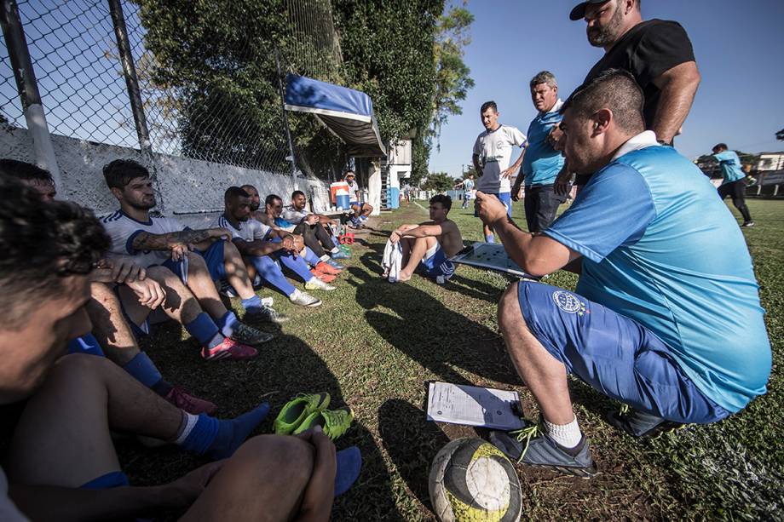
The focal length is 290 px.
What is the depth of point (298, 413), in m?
1.636
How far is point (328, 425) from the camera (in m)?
1.587
